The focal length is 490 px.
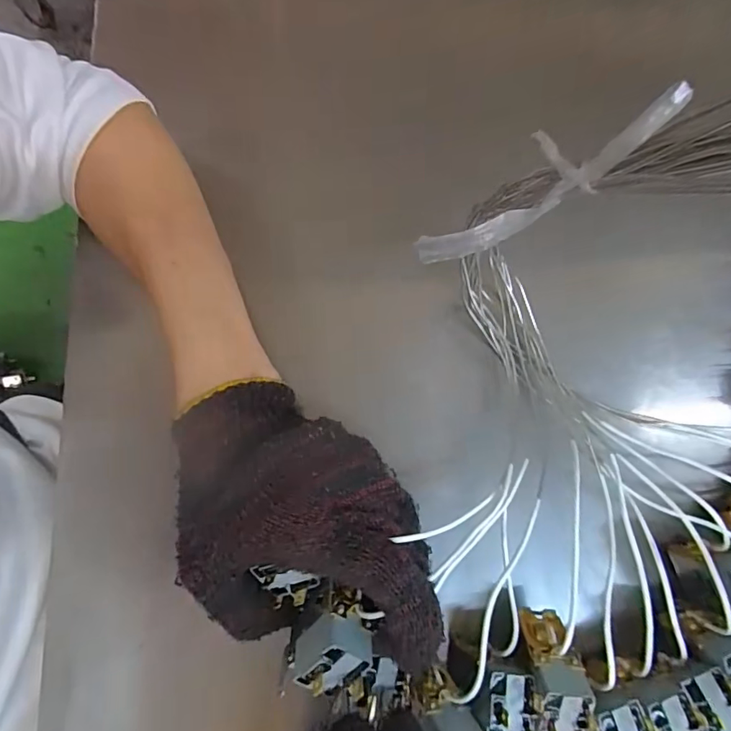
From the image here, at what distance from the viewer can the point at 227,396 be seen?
10.11 inches

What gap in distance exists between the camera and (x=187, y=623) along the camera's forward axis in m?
0.477

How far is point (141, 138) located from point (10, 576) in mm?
276

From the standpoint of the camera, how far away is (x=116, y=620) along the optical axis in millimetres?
469

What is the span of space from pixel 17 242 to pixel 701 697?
4.439 ft

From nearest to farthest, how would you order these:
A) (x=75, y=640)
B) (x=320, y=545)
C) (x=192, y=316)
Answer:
(x=320, y=545)
(x=192, y=316)
(x=75, y=640)

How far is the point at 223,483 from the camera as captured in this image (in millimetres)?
233

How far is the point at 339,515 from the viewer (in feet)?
0.695

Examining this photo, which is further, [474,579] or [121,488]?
[121,488]

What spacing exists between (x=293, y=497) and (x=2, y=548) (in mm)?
216

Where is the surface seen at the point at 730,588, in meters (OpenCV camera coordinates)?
(0.181, 0.111, 0.244)

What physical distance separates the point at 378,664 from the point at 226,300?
0.205 metres

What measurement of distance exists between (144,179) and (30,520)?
23.0 cm

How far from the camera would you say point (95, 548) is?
1.600 feet

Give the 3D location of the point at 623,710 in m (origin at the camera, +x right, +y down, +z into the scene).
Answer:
(0.117, 0.157, 0.223)

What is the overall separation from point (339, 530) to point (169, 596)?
37.2 cm

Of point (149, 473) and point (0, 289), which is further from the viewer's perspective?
point (0, 289)

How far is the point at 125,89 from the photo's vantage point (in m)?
0.304

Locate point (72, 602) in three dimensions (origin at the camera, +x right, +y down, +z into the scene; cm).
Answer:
(-27.9, 22.5, 46.6)

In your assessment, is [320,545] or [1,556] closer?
[320,545]

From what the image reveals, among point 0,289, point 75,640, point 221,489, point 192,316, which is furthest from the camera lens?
point 0,289

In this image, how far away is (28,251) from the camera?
1115mm

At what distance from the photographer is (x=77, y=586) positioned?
472 millimetres
